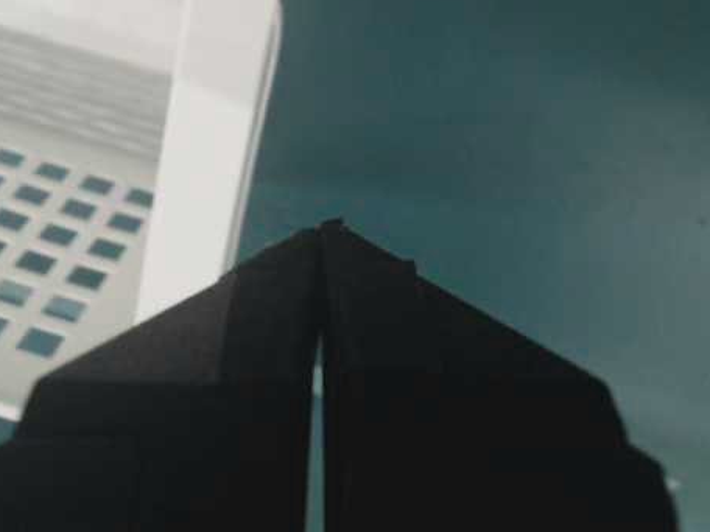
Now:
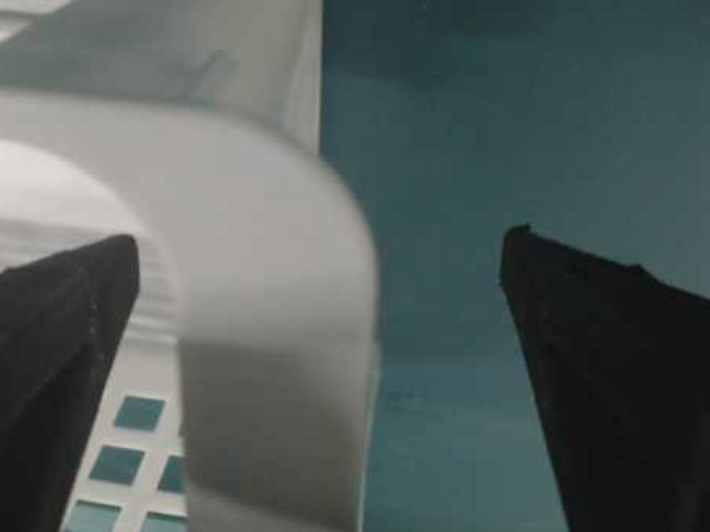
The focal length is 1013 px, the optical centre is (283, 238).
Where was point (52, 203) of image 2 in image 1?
[64, 27]
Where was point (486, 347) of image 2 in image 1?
[346, 180]
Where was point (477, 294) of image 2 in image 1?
[346, 140]
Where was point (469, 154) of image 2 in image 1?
[356, 37]
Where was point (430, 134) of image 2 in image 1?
[333, 18]
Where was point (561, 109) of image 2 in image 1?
[418, 15]
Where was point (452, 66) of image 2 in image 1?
out of view
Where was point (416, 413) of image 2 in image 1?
[290, 226]
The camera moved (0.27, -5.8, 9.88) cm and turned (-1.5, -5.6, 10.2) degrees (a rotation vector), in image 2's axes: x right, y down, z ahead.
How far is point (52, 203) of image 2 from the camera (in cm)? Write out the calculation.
Match in image 1: (64, 27)
Lens distortion: small
Corrected for the turn = (64, 27) rotated by (1.5, 5.6, -10.2) degrees = (129, 36)
Shift in y = 36 - 203 = -167 px
Pixels from centre = 36 - 238 = -202 px
Depth = (focal length * move down - pixels from centre * move ahead) / shift = (1013 * (-5.8) - (-202) * 9.88) / (-167) = (-5875.4 - (-1995.76)) / (-167) = -3879.64 / (-167) = 23.2 cm
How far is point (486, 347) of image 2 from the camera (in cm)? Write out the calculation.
Match in image 1: (346, 180)
Lens distortion: small
Corrected for the turn = (346, 180) rotated by (1.5, 5.6, -10.2) degrees = (432, 133)
Shift in y = 133 - 347 = -214 px
Pixels from centre = 133 - 238 = -105 px
Depth = (focal length * move down - pixels from centre * move ahead) / shift = (1013 * (-5.8) - (-105) * 9.88) / (-214) = (-5875.4 - (-1037.4)) / (-214) = -4838 / (-214) = 22.6 cm
